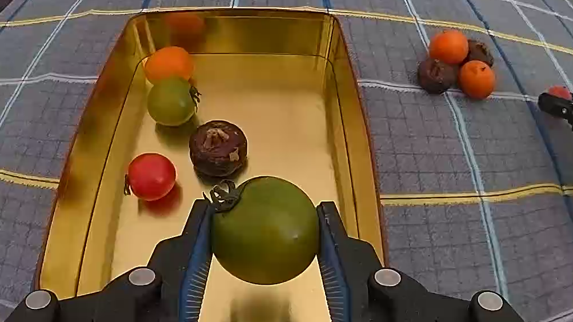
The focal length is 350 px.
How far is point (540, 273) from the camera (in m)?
0.177
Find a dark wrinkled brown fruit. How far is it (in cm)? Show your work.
Pixel: (218, 145)
Endpoints: (189, 148), (246, 148)
Size in pixels = 246 - 189 = 57 px
True size ≈ 3.7 cm
Distance from the camera = focal length × true size / size in pixels = 350 × 3.7 / 57 = 22.7 cm
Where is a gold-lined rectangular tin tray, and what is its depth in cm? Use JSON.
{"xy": [275, 73], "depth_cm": 29.7}
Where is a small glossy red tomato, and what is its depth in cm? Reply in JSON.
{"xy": [151, 171], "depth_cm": 20.6}
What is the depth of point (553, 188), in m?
0.220
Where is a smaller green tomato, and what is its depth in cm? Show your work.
Pixel: (173, 99)
Endpoints: (153, 119), (189, 84)
Size in pixels = √((189 - 153)² + (119 - 84)²) = 50 px
True size ≈ 3.6 cm
Distance from the camera = focal length × true size / size in pixels = 350 × 3.6 / 50 = 25.2 cm
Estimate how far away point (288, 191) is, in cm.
10.9
